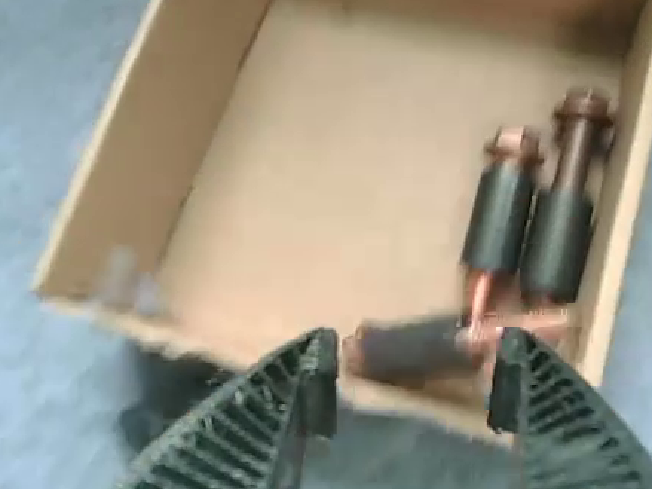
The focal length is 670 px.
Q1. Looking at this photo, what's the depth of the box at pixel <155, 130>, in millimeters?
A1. approximately 223mm

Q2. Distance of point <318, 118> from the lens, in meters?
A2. approximately 0.247m

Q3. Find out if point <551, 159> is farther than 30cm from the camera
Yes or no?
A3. no

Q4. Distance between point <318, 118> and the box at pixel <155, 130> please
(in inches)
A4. approximately 2.3in

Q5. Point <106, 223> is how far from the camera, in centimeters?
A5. approximately 21.4cm

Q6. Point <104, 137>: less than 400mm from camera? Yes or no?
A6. yes

